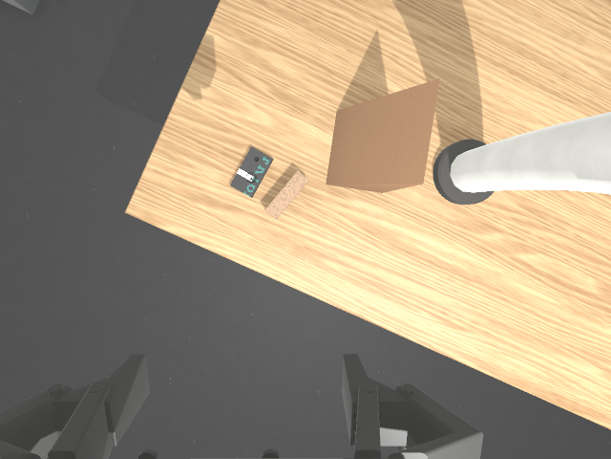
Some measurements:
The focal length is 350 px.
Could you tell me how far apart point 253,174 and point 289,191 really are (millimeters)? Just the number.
60
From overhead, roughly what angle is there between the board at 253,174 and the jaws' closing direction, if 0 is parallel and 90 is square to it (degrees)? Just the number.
61
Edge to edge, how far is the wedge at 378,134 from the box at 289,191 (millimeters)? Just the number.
25
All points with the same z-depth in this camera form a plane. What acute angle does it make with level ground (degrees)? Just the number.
4
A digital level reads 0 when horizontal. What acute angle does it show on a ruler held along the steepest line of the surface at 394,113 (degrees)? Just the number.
62
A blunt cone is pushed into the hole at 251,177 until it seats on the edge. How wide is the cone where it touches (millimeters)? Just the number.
15
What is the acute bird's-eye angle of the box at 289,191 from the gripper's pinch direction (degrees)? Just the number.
50
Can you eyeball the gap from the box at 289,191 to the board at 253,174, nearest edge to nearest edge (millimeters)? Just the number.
25
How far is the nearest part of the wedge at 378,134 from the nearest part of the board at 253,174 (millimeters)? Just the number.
77
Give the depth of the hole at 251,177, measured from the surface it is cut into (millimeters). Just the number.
7
